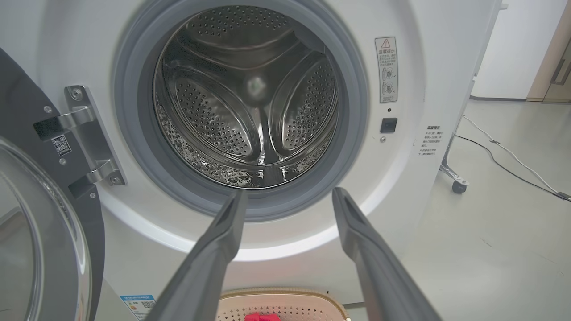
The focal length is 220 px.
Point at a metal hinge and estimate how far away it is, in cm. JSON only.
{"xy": [90, 132], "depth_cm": 24.2}
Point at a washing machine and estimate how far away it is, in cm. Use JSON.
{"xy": [300, 63], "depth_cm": 50.3}
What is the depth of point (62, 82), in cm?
22.0
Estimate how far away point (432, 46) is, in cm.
22.5
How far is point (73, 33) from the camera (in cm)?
20.2
